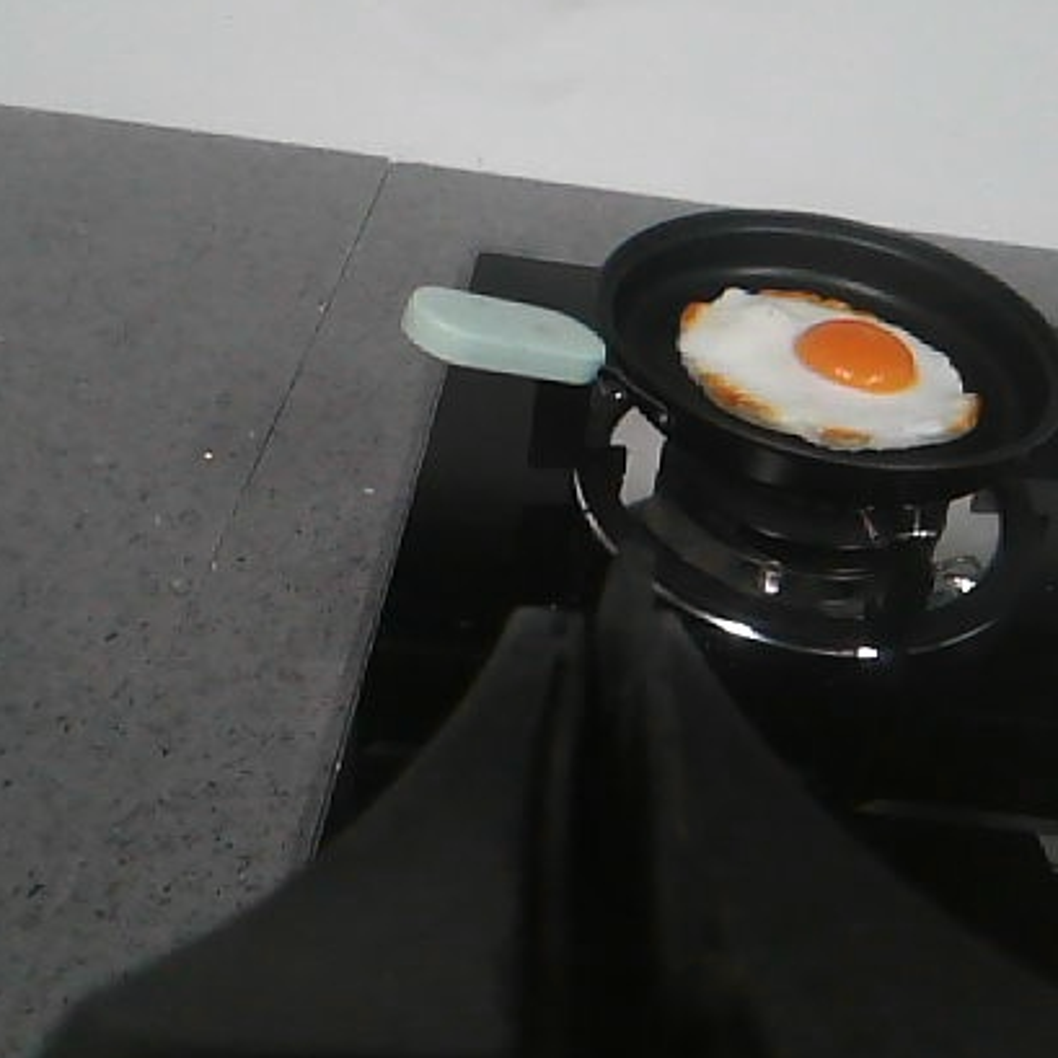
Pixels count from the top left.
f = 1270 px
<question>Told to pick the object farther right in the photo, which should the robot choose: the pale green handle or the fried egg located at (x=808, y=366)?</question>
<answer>The fried egg.</answer>
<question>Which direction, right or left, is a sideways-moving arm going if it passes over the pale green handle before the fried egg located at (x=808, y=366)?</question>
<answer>Right.</answer>
